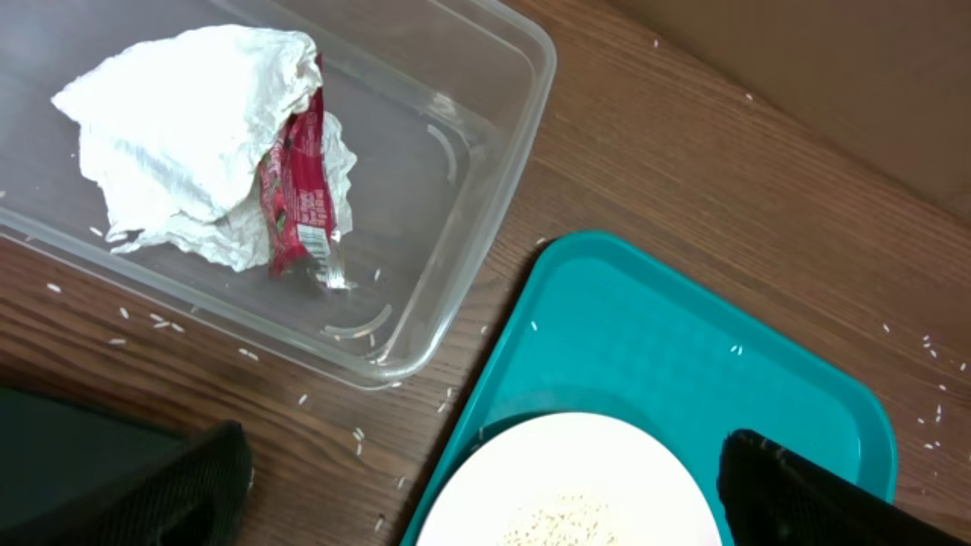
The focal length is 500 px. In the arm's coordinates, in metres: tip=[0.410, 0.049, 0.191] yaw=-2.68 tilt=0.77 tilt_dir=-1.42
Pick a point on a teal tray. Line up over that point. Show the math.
Teal tray: pixel (625, 355)
Where the gripper would land: (383, 421)
Gap right in the picture ≈ 0.154 m
Gap up in the picture ≈ 0.043 m
Picture right, in the arm's axes = (cos(yaw), sin(yaw)) = (cos(-2.68), sin(-2.68)) = (-0.895, -0.445)
Picture up, in the arm's axes = (-sin(yaw), cos(yaw)) = (0.445, -0.895)
Move = gap right × picture right + gap up × picture up = 0.154 × (-0.895, -0.445) + 0.043 × (0.445, -0.895) = (-0.119, -0.107) m
Goal = tip + move = (0.410, 0.049) + (-0.119, -0.107) = (0.291, -0.058) m
Length of the move = √((-0.119)² + (-0.107)²) = 0.160 m
Already lined up (within 0.02 m)? 0.160 ≥ 0.02, so no
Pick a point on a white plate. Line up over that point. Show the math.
White plate: pixel (578, 455)
Where the gripper would land: (383, 421)
Gap right in the picture ≈ 0.113 m
Gap up in the picture ≈ -0.018 m
Picture right, in the arm's axes = (cos(yaw), sin(yaw)) = (cos(-2.68), sin(-2.68)) = (-0.895, -0.445)
Picture up, in the arm's axes = (-sin(yaw), cos(yaw)) = (0.445, -0.895)
Move = gap right × picture right + gap up × picture up = 0.113 × (-0.895, -0.445) + (-0.018) × (0.445, -0.895) = (-0.109, -0.034) m
Goal = tip + move = (0.410, 0.049) + (-0.109, -0.034) = (0.301, 0.015) m
Length of the move = √((-0.109)² + (-0.034)²) = 0.114 m
Already lined up (within 0.02 m)? 0.114 ≥ 0.02, so no
